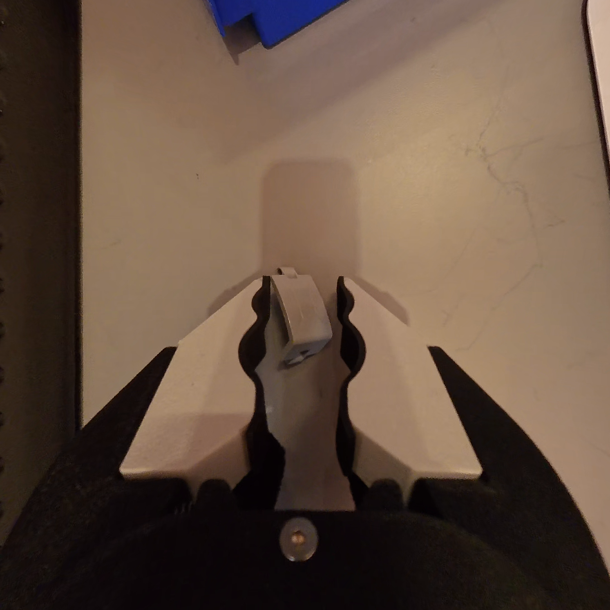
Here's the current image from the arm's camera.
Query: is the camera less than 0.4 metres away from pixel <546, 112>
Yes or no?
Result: Yes.
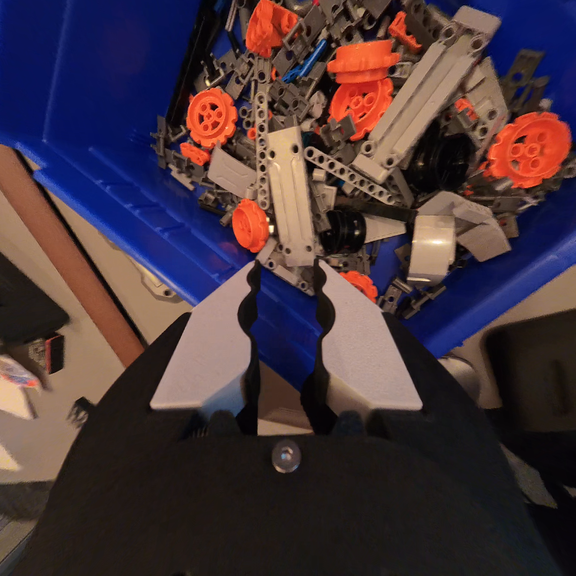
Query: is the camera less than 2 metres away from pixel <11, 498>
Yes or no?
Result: No.
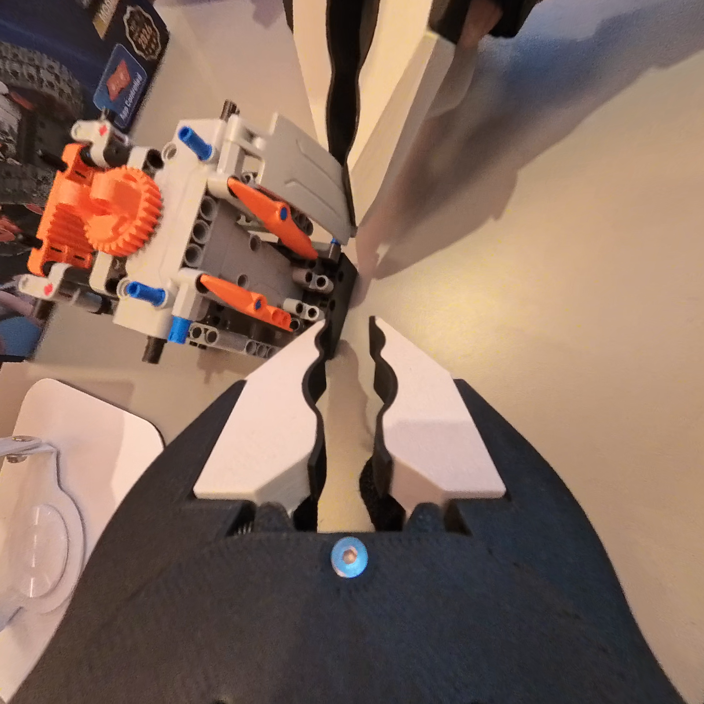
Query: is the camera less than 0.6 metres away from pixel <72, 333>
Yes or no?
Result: Yes.
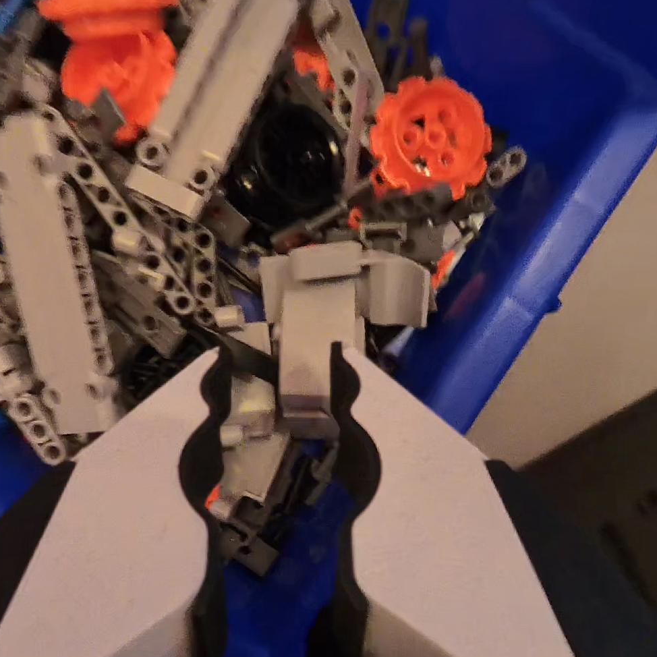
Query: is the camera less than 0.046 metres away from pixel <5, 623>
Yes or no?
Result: No.
